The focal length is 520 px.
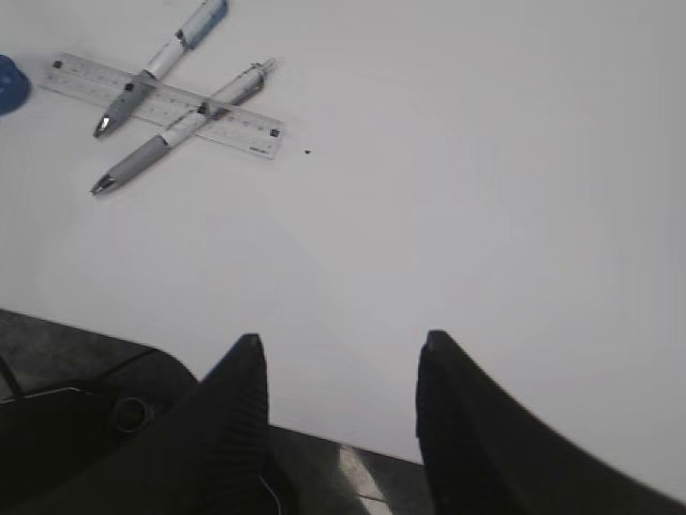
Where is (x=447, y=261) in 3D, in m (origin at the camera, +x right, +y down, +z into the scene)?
(0.064, 0.015, 0.329)

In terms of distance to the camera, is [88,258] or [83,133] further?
[83,133]

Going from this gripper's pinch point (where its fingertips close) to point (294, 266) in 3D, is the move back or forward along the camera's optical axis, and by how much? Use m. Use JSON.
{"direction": "forward", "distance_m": 0.203}

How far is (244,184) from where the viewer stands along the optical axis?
34.1cm

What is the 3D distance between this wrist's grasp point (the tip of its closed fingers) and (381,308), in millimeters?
199

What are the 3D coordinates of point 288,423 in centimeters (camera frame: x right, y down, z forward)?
(-3.2, 10.5, 29.7)

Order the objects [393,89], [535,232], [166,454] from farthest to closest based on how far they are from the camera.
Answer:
[393,89] > [535,232] > [166,454]

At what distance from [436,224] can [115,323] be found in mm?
204

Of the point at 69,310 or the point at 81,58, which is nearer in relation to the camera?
the point at 69,310

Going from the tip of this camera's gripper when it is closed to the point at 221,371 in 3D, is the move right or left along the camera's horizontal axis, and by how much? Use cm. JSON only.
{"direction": "left", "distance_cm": 2.2}

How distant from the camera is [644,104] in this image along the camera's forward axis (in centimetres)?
37.1

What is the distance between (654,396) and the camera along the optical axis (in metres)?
0.307

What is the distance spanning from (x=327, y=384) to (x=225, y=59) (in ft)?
0.760

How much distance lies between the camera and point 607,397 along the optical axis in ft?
1.004

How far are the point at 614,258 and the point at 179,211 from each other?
0.276 metres

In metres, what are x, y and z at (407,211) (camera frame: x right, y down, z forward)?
(0.040, -0.016, 0.339)

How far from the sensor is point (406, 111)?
0.363m

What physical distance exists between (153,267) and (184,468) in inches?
10.64

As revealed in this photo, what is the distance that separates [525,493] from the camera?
0.206 feet

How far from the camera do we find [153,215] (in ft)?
1.088

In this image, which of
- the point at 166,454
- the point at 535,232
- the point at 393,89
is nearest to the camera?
the point at 166,454

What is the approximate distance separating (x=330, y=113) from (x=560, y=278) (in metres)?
0.184

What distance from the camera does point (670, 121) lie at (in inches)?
14.44

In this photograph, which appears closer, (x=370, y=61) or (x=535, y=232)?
(x=535, y=232)

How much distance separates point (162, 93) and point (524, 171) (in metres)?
0.244

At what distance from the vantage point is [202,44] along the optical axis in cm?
37.3

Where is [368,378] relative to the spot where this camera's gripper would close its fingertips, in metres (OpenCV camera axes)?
(0.014, 0.056, 0.184)
